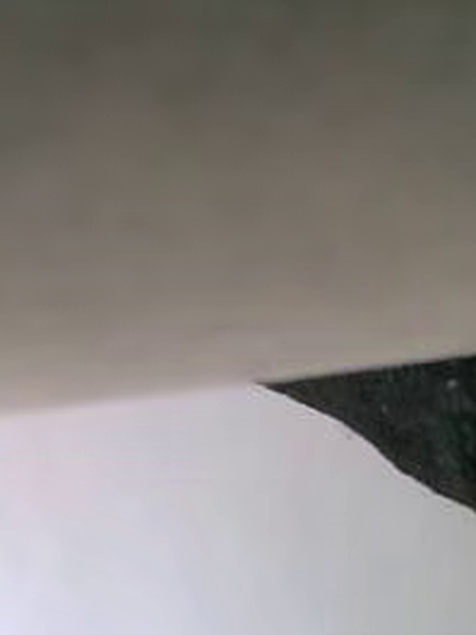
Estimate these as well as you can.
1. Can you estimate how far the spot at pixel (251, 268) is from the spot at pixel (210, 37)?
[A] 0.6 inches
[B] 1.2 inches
A
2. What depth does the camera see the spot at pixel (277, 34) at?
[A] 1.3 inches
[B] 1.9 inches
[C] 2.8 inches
B
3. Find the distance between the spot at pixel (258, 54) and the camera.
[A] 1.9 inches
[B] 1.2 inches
A
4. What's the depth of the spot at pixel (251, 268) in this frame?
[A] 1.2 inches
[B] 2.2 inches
B
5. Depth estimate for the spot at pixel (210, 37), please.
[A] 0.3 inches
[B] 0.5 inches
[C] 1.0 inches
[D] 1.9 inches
D
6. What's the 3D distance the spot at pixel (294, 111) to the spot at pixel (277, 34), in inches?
0.2 inches.
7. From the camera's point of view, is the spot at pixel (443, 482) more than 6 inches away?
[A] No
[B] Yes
A
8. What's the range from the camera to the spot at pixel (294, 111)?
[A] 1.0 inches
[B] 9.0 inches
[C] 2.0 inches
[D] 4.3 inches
C
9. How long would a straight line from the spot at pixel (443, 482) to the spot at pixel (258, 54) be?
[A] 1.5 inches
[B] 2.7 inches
A
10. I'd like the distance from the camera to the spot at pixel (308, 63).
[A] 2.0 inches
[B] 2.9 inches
A
